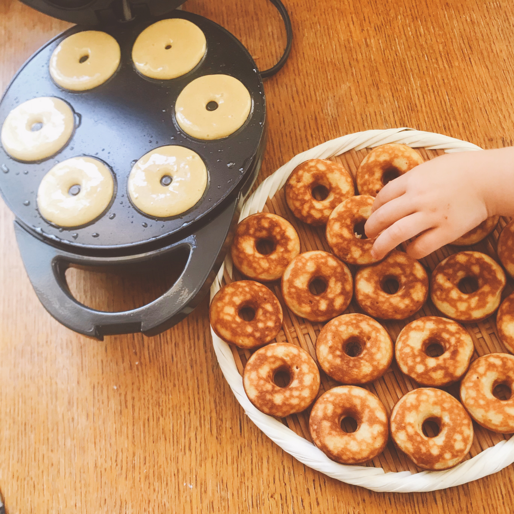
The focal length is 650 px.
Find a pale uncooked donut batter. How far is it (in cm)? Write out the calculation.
Pixel: (161, 185)
Edges: (131, 199), (203, 163)
Span in pixels = √((203 - 131)² + (199 - 163)²) = 80 px
True span ≈ 7.1 cm
Distance from the camera = focal length × true span / span in pixels = 650 × 7.1 / 80 = 57.7 cm
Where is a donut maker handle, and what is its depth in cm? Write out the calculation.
Pixel: (140, 317)
Edges: (36, 292), (218, 267)
Span in pixels = √((218 - 36)² + (292 - 267)²) = 184 px
True span ≈ 15.5 cm
Distance from the camera = focal length × true span / span in pixels = 650 × 15.5 / 184 = 54.8 cm
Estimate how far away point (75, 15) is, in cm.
62.2
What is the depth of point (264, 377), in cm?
57.4
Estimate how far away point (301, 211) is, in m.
0.62
